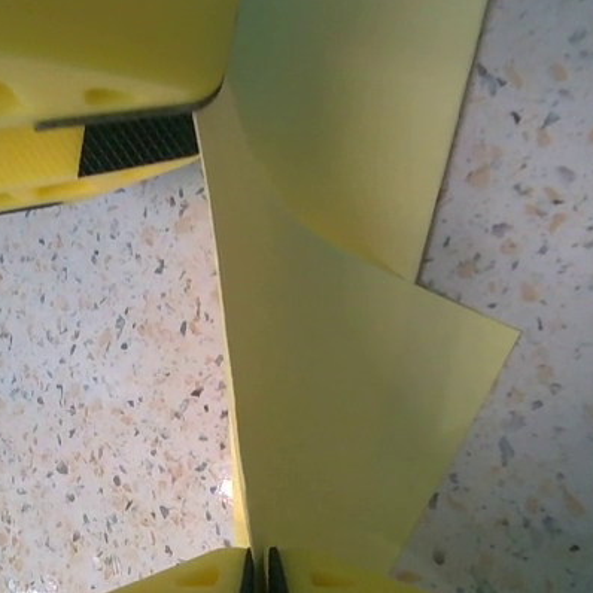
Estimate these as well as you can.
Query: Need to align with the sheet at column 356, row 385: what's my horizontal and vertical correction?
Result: 0.7 inches to the right / 0.9 inches up
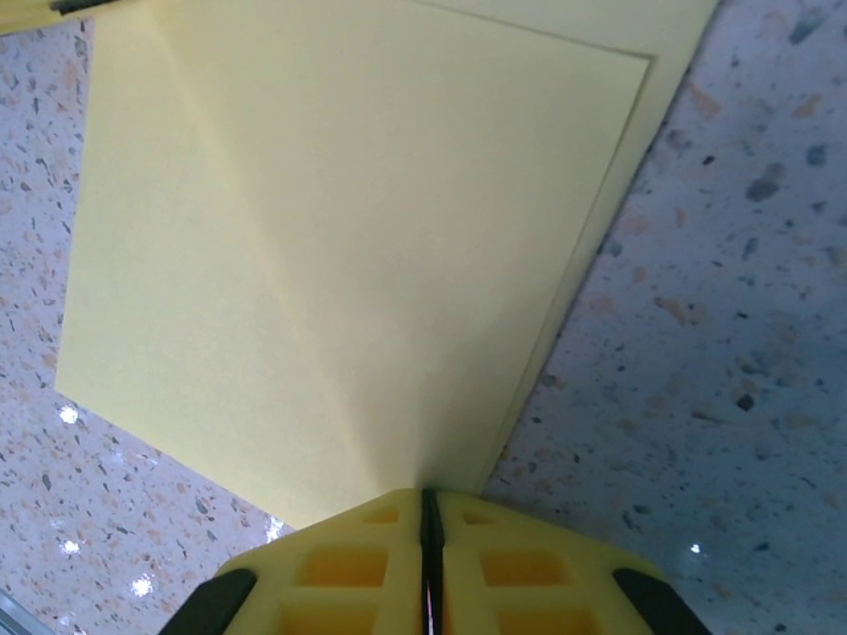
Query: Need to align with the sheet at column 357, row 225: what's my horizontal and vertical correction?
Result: 0.5 inches to the left / 2.0 inches up
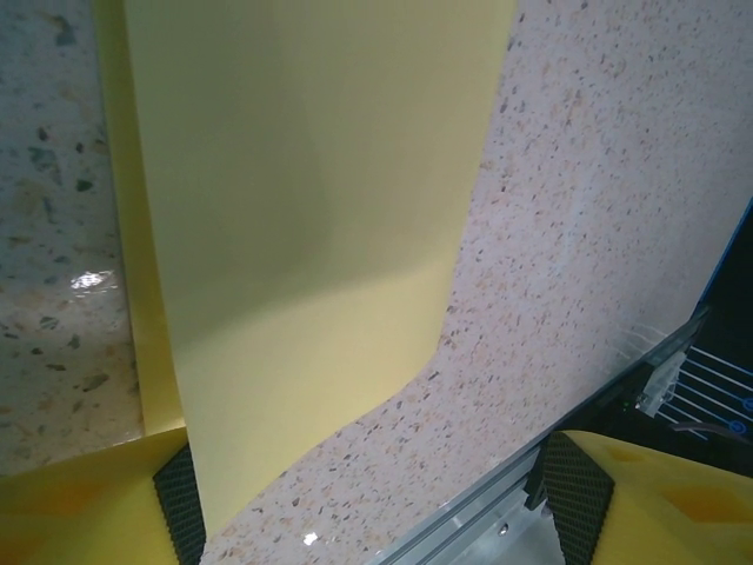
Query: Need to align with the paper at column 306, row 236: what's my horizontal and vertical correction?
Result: 0.7 inches to the left / 1.4 inches up
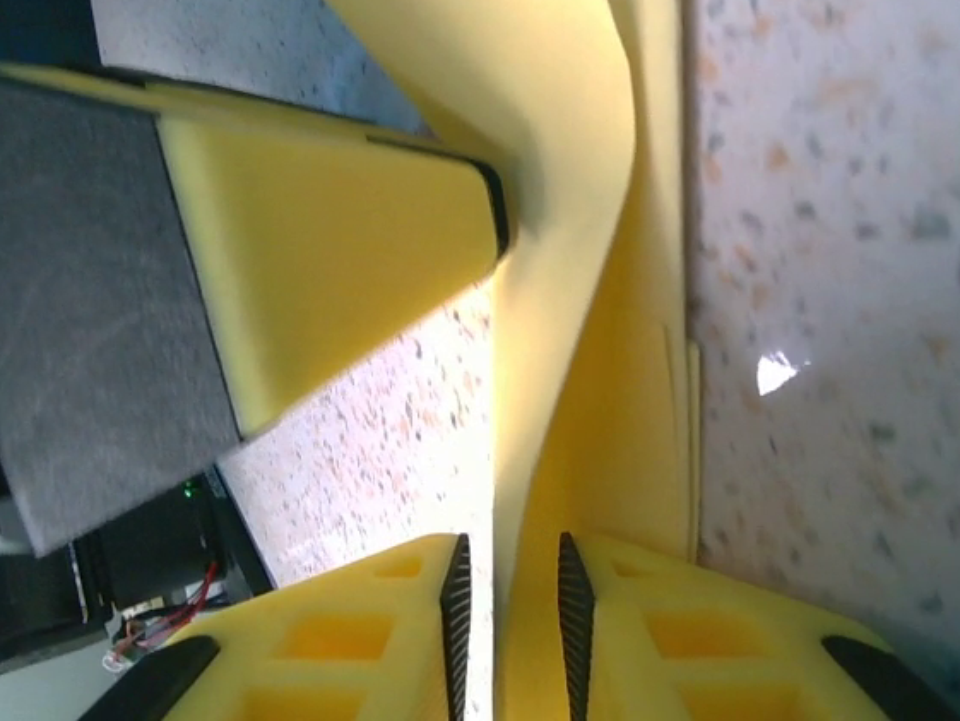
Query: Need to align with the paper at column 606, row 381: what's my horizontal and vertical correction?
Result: 0.5 inches to the right / 0.9 inches up
